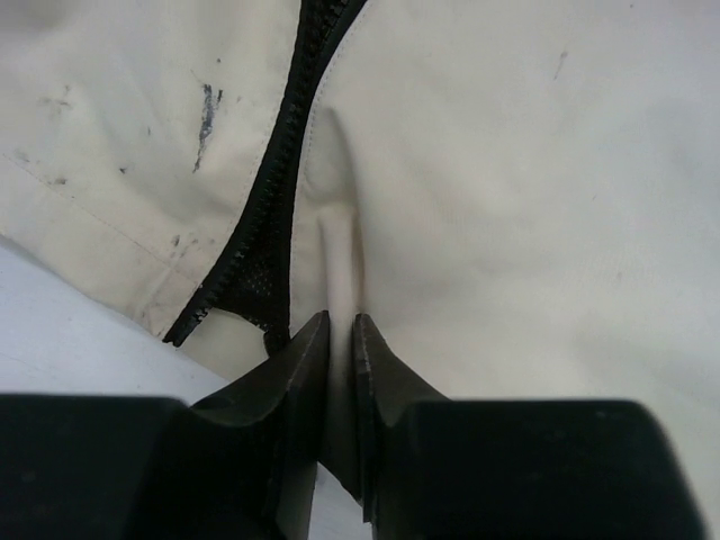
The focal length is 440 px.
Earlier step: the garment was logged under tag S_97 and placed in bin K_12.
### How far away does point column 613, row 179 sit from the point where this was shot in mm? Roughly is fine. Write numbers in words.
one hundred forty-three millimetres

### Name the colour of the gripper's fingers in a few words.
black or dark grey

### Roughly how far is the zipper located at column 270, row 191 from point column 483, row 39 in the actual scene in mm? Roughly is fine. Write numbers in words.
eighty-one millimetres

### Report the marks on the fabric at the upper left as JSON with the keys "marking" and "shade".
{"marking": "smudges and specks", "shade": "dark"}

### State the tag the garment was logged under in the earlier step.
S_97

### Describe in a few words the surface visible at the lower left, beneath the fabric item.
a plain, pale whitish surface

